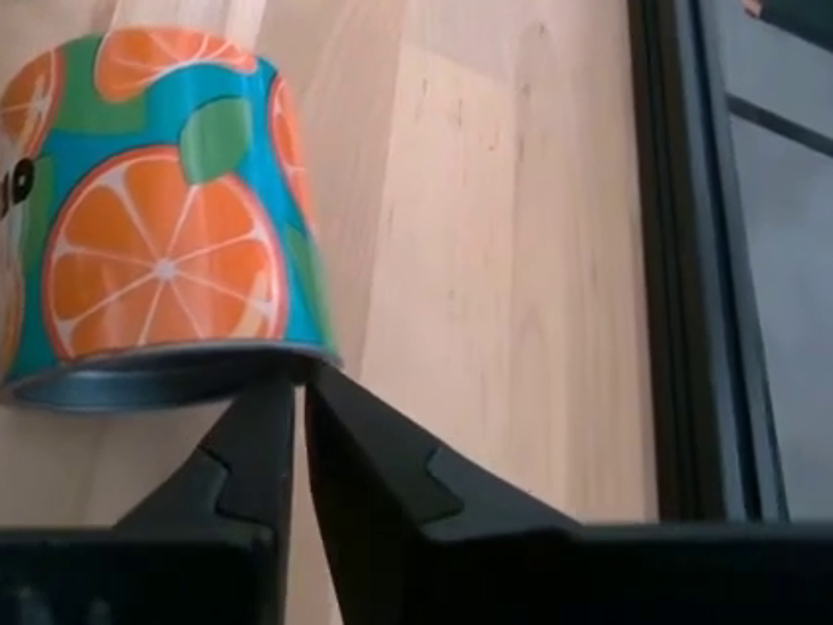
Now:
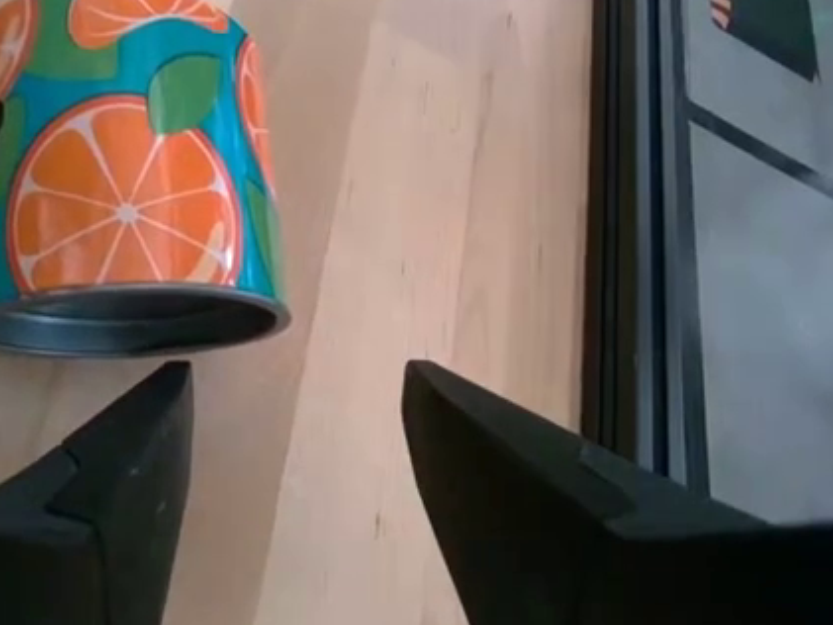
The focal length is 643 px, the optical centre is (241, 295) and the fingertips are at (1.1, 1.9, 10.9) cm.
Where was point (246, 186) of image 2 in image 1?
[286, 230]
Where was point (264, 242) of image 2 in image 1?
[308, 287]
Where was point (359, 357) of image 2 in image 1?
[412, 396]
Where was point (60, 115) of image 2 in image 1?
[91, 172]
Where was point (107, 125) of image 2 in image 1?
[140, 179]
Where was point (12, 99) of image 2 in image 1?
[42, 158]
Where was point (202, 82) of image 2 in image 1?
[234, 125]
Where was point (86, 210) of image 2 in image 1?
[122, 269]
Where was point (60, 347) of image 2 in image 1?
[106, 402]
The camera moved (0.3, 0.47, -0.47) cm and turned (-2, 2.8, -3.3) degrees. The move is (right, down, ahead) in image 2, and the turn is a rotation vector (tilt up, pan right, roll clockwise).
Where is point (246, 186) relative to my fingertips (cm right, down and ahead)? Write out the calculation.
Same point in image 1: (286, 230)
Lens distortion: small
Without the rotation = (286, 230) rotated by (2, -2.8, 3.3) degrees = (259, 209)
Disparity in y = 209 - 186 = 23 px
Pixels from centre = 209 - 295 = -86 px
Depth = (focal length * move down - pixels from centre * move ahead) / disparity = (643 * 0.47 - (-86) * (-0.47)) / 23 = (302.21 - 40.42) / 23 = 261.79 / 23 = 11.4 cm
Right of the camera = (x - centre x) * depth / focal length = (246 - 241) * 11.4 / 643 = 0.1 cm
Down from the camera = (y - centre y) * depth / focal length = (186 - 295) * 11.4 / 643 = -1.9 cm
Offset = (right, down, depth) - fingertips = (0.1, -1.9, 11.4) - (1.1, 1.9, 10.9) = (-1.0, -3.8, 0.5) cm
Between the fingers? no
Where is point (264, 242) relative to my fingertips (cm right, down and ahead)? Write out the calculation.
Same point in image 1: (308, 287)
Lens distortion: small
Without the rotation = (308, 287) rotated by (2, -2.8, 3.3) degrees = (277, 268)
Disparity in y = 268 - 242 = 26 px
Pixels from centre = 268 - 295 = -27 px
Depth = (focal length * move down - pixels from centre * move ahead) / disparity = (643 * 0.47 - (-27) * (-0.47)) / 26 = (302.21 - 12.69) / 26 = 289.52 / 26 = 11.1 cm
Right of the camera = (x - centre x) * depth / focal length = (264 - 241) * 11.1 / 643 = 0.4 cm
Down from the camera = (y - centre y) * depth / focal length = (242 - 295) * 11.1 / 643 = -0.9 cm
Offset = (right, down, depth) - fingertips = (0.4, -0.9, 11.1) - (1.1, 1.9, 10.9) = (-0.7, -2.8, 0.2) cm
Between the fingers? no
